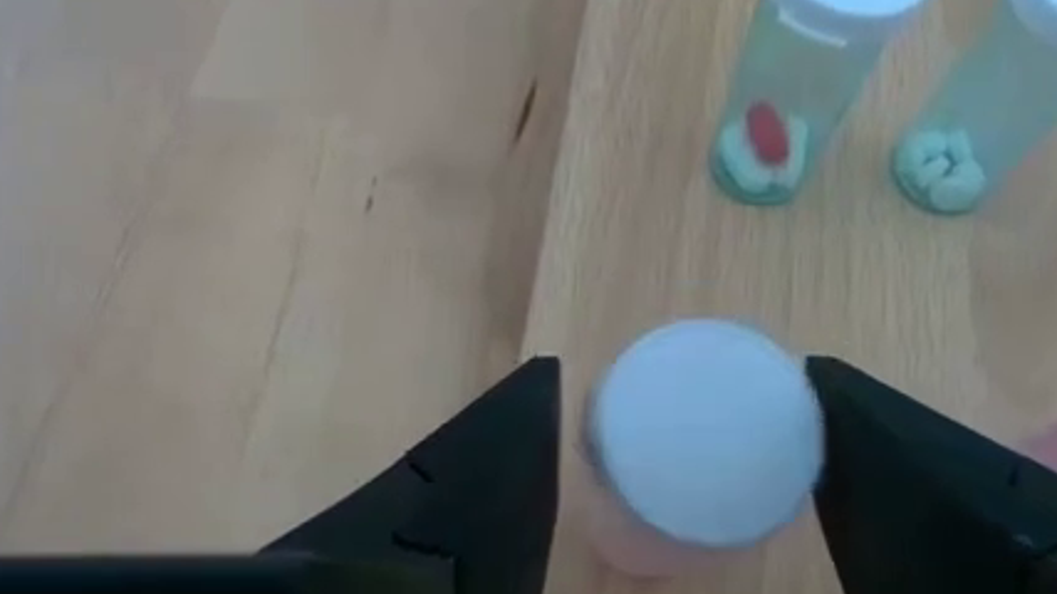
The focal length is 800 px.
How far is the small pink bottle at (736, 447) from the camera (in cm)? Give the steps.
Real size ≈ 2.7 cm
Edges: (587, 447), (820, 447)
Size in pixels = 820 − 587 = 233 px
Distance from the camera = focal length × real size ÷ size in pixels = 800 × 2.7 ÷ 233 = 9.3 cm
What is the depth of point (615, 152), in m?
0.18
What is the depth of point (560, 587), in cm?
14.0
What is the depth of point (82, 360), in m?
0.20
